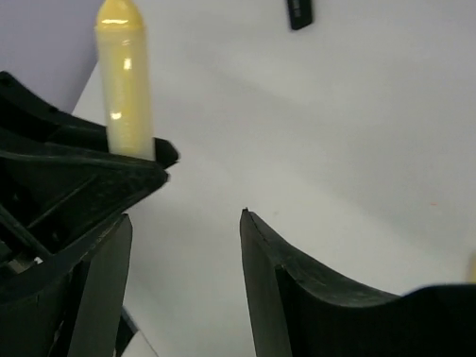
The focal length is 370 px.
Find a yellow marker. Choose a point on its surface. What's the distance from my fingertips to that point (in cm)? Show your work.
Where the fingertips would meet: at (185, 221), depth ≈ 14.9 cm
Yellow marker: at (119, 24), depth ≈ 15.3 cm
Ahead = object depth − fingertip depth = 15.3 − 14.9 = 0.4 cm
Right of the fingertips ≈ -2.7 cm
Down from the fingertips ≈ -8.0 cm
Straight-line distance = √(ahead² + right² + down²) = √(0.4² + (-2.7)² + (-8.0)²) = 8.5 cm
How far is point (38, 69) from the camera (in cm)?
57.6
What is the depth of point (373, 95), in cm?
29.3
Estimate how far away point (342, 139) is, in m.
0.301
